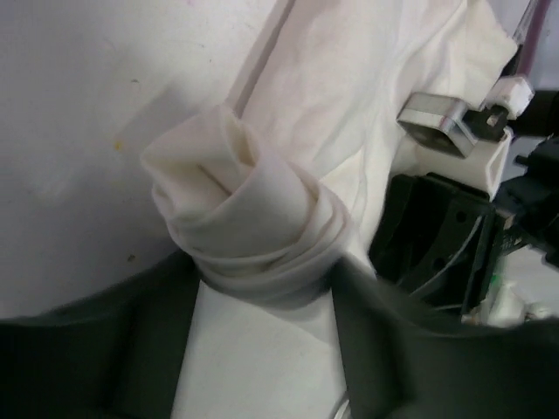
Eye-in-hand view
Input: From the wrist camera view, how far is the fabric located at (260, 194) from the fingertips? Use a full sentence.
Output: The straight-line distance between the gripper tips and the fabric located at (260, 194) is 5.4 centimeters.
